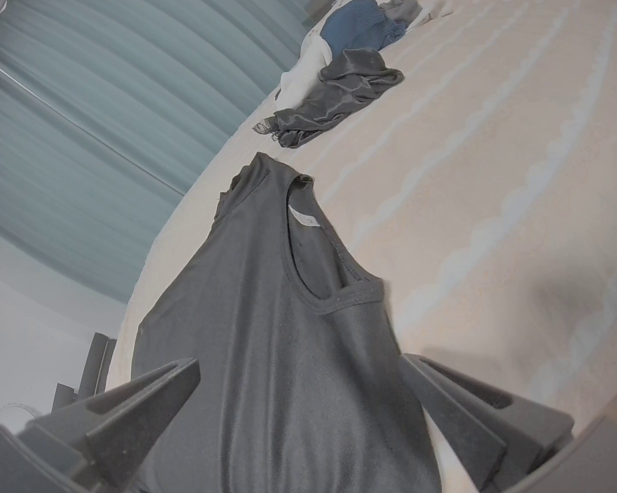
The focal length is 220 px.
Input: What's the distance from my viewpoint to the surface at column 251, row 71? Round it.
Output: 48 in.
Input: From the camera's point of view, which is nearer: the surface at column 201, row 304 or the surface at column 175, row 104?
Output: The surface at column 201, row 304.
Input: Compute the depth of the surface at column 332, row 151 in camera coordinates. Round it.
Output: 11 in.
